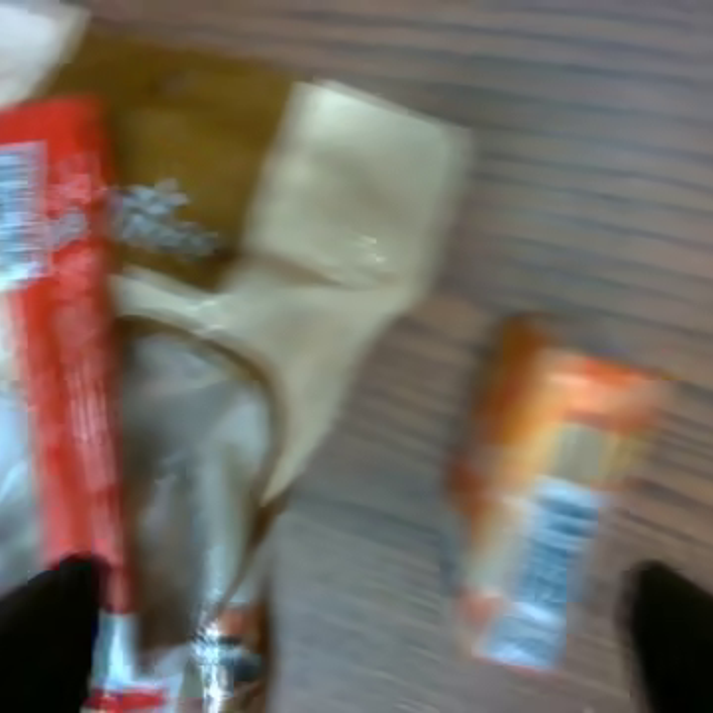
Q1. How far is the crinkled beige foil pouch at pixel <335, 199> from my fingertips? Use a full sentence.
A1. The distance separating the crinkled beige foil pouch at pixel <335, 199> from the fingertips is 10.3 cm.

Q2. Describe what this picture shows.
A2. A blurry close-up shows a beige and brown package, a long red wrapper and a small orange packet on a brownish surface, with dark gripper tips at the lower edges.

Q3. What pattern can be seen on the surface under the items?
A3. Dark streaky lines, like wood grain

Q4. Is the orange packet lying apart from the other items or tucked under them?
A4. It is lying apart from them, on its own at the right.

